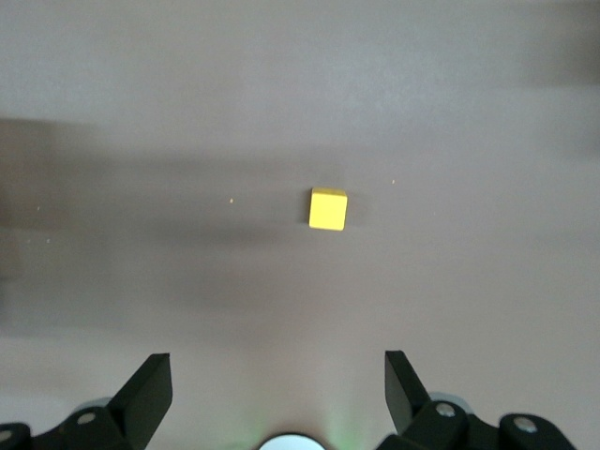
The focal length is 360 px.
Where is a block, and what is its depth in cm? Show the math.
Pixel: (327, 207)
Endpoints: (326, 230), (329, 189)
Span in pixels = √((329 - 326)² + (230 - 189)²) = 41 px
Physical span ≈ 5.9 cm
Depth = focal length × physical span / span in pixels = 360 × 5.9 / 41 = 51.8 cm
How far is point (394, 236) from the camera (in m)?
0.573
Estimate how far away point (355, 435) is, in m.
0.694
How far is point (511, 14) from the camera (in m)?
0.476
